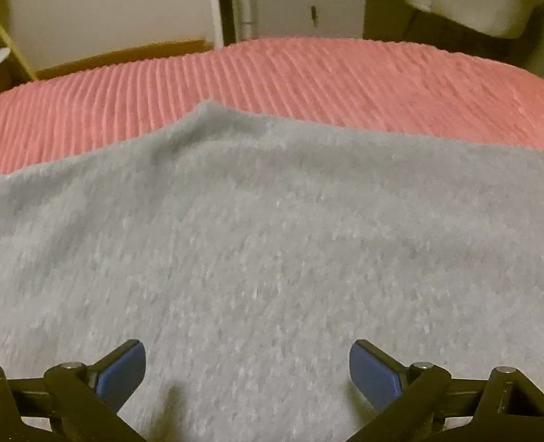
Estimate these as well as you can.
Relative to the camera, the surface at (426, 259) sits at a depth of 219 millimeters.
The camera is separated from the surface at (297, 414) by 161 millimeters.
From the lens, the surface at (104, 58) is about 1609 millimeters away.
The z-distance from the camera to the surface at (298, 313) is 197 millimeters.
The depth of the surface at (69, 109) exceeds that of the surface at (539, 248) by 150 millimeters.
Measured from the camera, the surface at (319, 50) is 460 millimeters away.
In the real scene, the surface at (298, 313) and the surface at (539, 248) are separated by 193 millimeters, point to point.
